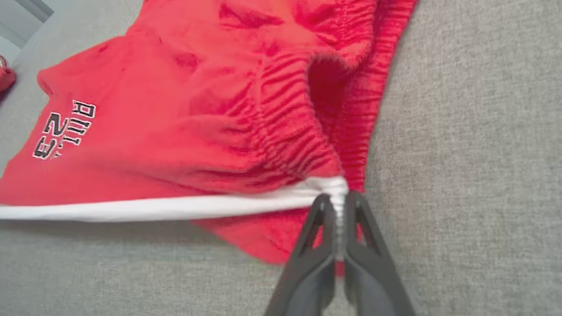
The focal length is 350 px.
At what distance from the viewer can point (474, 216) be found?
4.25 inches

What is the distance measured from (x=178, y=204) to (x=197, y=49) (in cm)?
8.8

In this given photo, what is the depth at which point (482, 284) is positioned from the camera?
0.330ft

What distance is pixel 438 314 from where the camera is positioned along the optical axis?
105mm

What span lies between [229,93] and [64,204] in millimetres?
120

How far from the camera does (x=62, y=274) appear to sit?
0.21m

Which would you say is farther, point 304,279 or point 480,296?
point 480,296

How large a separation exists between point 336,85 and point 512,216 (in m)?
0.08

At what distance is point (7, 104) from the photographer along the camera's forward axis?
1.353ft

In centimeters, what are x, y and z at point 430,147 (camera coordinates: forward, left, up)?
(12.4, -5.5, 0.4)

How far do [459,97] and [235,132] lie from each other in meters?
0.09

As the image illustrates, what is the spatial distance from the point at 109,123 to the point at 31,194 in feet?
0.19

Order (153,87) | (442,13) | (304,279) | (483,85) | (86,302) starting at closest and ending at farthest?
(304,279) < (483,85) < (442,13) < (86,302) < (153,87)

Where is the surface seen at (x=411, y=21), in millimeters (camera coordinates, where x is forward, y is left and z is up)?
(152, -58, 61)

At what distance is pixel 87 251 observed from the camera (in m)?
0.21

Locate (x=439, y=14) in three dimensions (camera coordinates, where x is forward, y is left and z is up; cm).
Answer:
(14.7, -6.8, 6.2)

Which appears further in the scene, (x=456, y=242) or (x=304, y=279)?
(x=456, y=242)

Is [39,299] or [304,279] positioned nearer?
[304,279]

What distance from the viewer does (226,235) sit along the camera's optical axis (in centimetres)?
15.5

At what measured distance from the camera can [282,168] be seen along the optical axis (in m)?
0.13

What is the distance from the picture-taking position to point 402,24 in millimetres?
151

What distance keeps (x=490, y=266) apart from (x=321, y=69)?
0.09m

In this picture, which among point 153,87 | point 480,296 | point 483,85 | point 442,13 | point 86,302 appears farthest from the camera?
point 153,87
